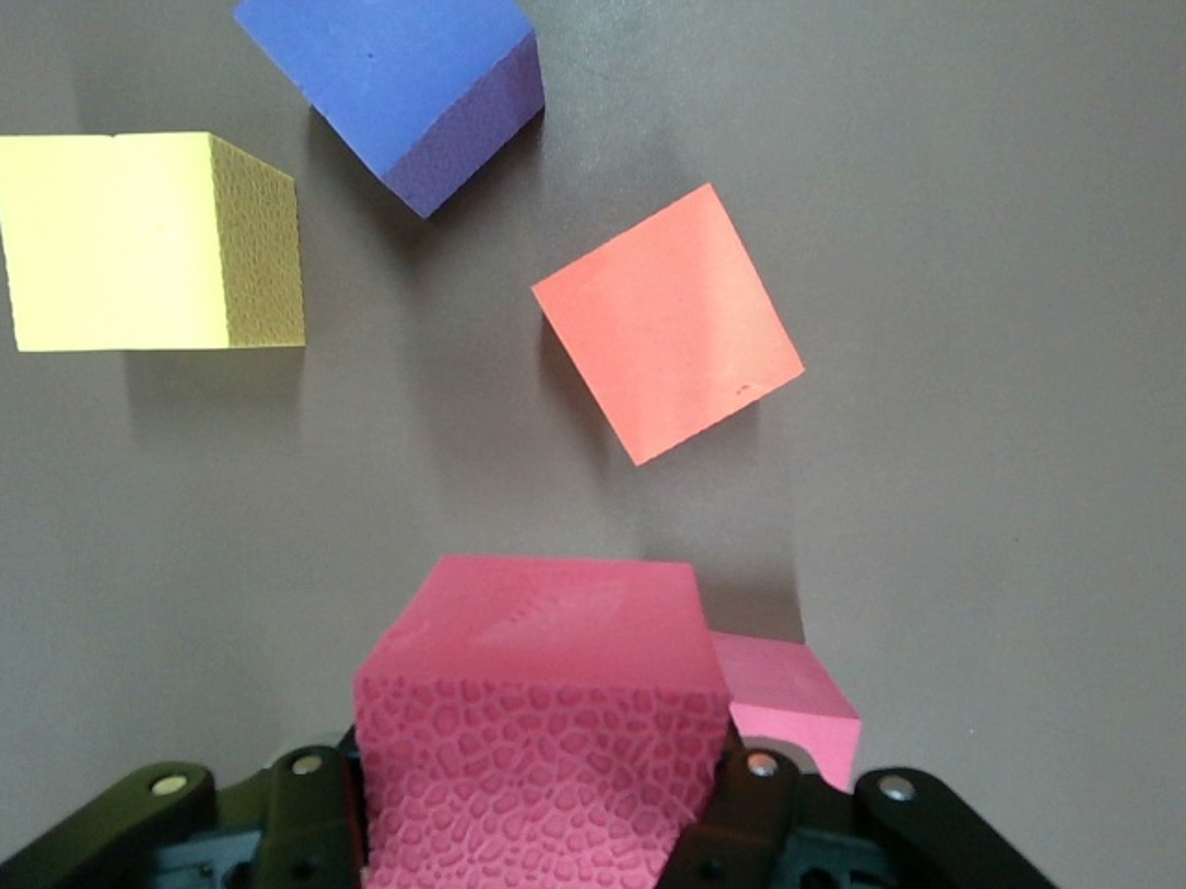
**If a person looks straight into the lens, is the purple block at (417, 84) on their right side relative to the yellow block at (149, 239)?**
No.

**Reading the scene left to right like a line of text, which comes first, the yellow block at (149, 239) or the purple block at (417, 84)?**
The yellow block.

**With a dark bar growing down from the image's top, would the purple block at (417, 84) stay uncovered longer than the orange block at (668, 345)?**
No.

